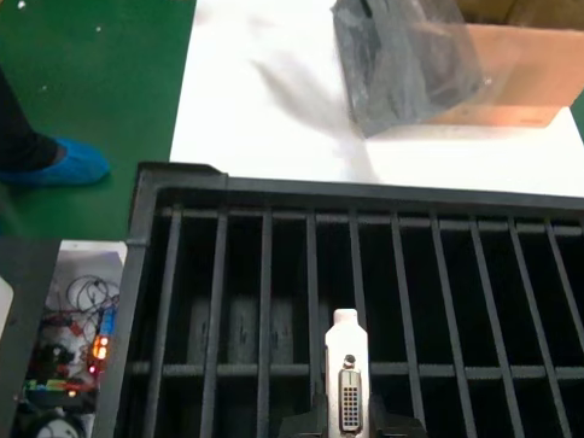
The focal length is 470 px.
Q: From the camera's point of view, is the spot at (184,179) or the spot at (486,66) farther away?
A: spot at (486,66)
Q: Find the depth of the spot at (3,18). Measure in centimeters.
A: 177.7
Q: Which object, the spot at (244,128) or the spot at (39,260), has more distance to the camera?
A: spot at (39,260)
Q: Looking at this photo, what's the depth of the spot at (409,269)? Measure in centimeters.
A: 44.9
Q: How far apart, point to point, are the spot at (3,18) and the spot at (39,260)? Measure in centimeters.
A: 125.4
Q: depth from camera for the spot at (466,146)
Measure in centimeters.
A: 67.0
